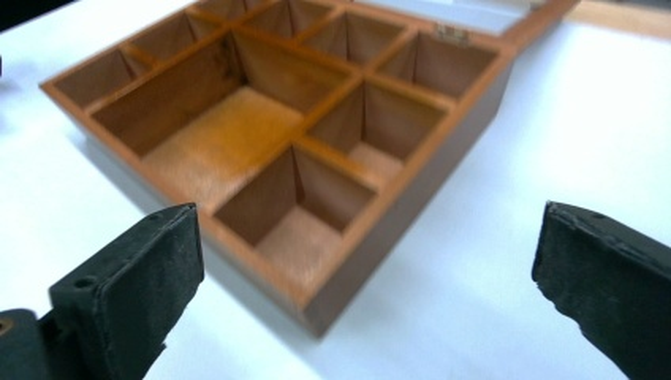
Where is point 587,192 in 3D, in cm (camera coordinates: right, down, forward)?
(14.8, 0.2, 19.9)

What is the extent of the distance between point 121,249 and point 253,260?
2.89 inches

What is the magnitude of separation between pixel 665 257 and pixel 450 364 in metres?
0.113

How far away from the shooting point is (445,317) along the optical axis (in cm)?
16.6

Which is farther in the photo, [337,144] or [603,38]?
[603,38]

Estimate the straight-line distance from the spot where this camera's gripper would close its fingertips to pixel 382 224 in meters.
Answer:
0.044

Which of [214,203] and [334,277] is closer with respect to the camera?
[334,277]

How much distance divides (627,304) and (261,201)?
15.1cm

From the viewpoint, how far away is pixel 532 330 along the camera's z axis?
0.519 feet

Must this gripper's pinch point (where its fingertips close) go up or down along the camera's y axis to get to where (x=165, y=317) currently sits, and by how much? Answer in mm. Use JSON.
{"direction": "down", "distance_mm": 22}

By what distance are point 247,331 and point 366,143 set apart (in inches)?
5.50

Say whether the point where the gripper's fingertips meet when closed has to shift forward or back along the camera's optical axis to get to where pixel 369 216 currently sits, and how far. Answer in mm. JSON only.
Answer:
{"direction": "forward", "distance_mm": 33}

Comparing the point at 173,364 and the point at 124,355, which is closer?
the point at 124,355

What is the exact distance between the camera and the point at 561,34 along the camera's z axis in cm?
29.8

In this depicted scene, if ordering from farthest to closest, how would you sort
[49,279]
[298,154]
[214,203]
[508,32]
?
1. [508,32]
2. [49,279]
3. [298,154]
4. [214,203]

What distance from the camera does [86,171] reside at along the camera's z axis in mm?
258

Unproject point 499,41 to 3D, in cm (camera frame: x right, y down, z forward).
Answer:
(10.2, -9.2, 21.2)

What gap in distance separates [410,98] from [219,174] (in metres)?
0.136

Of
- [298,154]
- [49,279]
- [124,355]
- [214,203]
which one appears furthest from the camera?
[49,279]

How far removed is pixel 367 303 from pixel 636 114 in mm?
225

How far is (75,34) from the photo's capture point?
410 millimetres

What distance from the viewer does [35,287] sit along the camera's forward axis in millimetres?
201

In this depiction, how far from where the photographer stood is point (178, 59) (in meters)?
0.243

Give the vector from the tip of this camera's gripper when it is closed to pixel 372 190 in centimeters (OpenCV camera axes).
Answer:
(0.8, -0.6, 4.4)

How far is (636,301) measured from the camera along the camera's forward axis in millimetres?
63

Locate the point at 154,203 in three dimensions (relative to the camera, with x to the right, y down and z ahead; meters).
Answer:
(-0.122, 0.009, 0.231)

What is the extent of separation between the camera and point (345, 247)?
0.137 m
